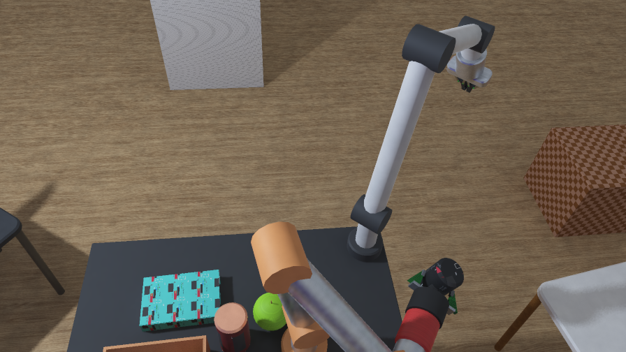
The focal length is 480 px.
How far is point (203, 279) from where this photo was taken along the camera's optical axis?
1109mm

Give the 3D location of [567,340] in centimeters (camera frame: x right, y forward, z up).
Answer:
(76.2, 143.5, -49.3)

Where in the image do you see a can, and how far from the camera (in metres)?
(233, 327), 0.939 metres

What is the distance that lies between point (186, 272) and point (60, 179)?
1.522 m

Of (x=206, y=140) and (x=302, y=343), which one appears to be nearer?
(x=302, y=343)

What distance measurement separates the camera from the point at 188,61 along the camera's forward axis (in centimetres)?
268.8

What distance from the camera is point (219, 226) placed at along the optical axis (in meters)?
2.195

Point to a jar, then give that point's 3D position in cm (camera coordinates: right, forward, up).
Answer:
(443, 276), at (25.8, 94.5, -19.8)

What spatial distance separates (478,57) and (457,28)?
231mm

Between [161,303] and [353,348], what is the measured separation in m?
0.496

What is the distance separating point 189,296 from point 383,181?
50.4 cm

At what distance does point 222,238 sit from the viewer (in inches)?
48.10

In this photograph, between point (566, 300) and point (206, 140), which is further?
point (206, 140)

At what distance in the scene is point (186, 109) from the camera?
272.1 centimetres

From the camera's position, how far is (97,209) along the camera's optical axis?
2.228m

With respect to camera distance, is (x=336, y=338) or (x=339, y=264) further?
(x=339, y=264)

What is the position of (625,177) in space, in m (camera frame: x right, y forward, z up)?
(1.315, 2.015, -0.004)

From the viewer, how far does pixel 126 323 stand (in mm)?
1063

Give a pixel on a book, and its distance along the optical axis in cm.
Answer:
[179,300], 107.2 cm

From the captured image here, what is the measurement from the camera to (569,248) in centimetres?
219.7
